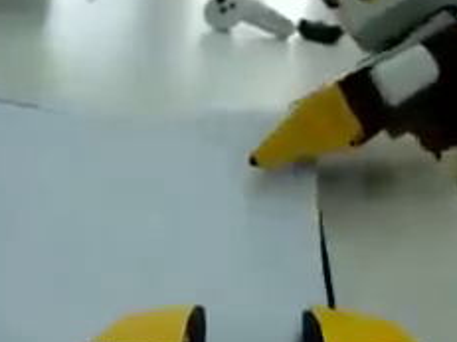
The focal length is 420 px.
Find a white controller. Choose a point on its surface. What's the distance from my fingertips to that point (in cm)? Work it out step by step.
Where the fingertips would meet: pixel (238, 296), depth ~ 12.4 cm
White controller: pixel (230, 8), depth ~ 56.3 cm
Forward = object depth - fingertip depth = 56.3 - 12.4 = 43.9 cm
Right of the fingertips ~ -2.0 cm
Down from the fingertips ~ -22.5 cm
Total distance = sqrt(forward**2 + right**2 + down**2) = sqrt(43.9**2 + (-2.0)**2 + (-22.5)**2) = 49.4 cm
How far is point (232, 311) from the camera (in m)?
0.128
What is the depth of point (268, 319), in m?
0.127
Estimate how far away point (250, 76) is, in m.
0.400
